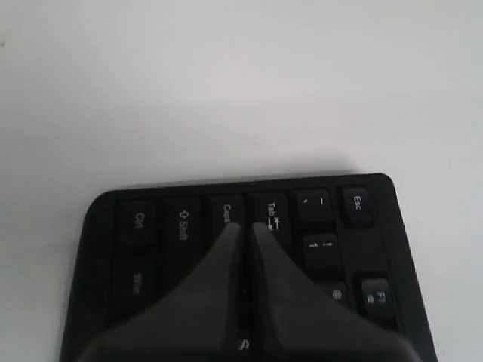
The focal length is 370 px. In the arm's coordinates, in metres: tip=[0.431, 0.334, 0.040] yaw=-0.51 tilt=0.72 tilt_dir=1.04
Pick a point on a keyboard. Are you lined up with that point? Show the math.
Keyboard: pixel (337, 225)
Where the gripper would land, going straight down: (239, 280)
Gap right in the picture ≈ 0.042 m
Gap up in the picture ≈ 0.022 m
Picture right, in the arm's axes = (cos(yaw), sin(yaw)) = (cos(-0.51), sin(-0.51)) = (0.873, -0.488)
Picture up, in the arm's axes = (-sin(yaw), cos(yaw)) = (0.488, 0.873)
Move = gap right * picture right + gap up * picture up = 0.042 * (0.873, -0.488) + 0.022 * (0.488, 0.873) = (0.047, -0.001) m
New position = tip + move = (0.431, 0.334) + (0.047, -0.001) = (0.478, 0.333) m
Distance to move = sqrt(0.047^2 + (-0.001)^2) = 0.047 m
Lined up (within 0.02 m)? 0.047 >= 0.02, so no
